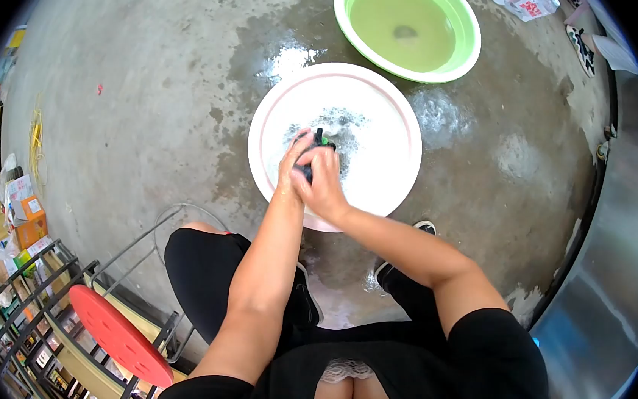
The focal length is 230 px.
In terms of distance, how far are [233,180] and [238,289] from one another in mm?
374

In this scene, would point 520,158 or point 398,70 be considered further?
point 520,158

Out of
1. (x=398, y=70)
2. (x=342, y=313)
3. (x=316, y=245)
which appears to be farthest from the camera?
(x=342, y=313)

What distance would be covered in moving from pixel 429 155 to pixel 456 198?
0.153 meters

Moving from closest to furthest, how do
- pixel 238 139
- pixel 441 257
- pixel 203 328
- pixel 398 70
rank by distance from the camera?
pixel 441 257, pixel 203 328, pixel 398 70, pixel 238 139

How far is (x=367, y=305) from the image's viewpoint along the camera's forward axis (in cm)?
73.7

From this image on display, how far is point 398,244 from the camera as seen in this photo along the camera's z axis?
0.338 m

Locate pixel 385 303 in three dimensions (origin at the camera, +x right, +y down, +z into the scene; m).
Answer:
(0.234, 0.359, 0.735)

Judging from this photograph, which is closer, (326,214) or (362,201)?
(326,214)

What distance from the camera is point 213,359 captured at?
0.192 meters

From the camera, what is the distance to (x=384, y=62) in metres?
0.398

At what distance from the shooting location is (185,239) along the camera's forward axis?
1.162 feet

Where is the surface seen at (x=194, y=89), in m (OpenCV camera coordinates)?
(-0.354, -0.324, 0.544)

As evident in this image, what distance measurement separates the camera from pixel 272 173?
1.658ft

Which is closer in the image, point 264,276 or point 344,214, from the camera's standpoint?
point 264,276

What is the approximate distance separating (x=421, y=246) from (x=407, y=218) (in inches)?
12.42

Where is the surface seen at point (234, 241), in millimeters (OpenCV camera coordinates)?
(-150, 73, 387)

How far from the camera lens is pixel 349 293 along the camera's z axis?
0.720 m

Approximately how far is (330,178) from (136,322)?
102.9 cm

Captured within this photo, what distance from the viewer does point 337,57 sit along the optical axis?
1.606 feet

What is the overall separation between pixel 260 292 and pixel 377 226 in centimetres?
20.6

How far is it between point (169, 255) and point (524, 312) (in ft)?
5.005

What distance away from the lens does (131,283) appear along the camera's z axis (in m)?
0.767
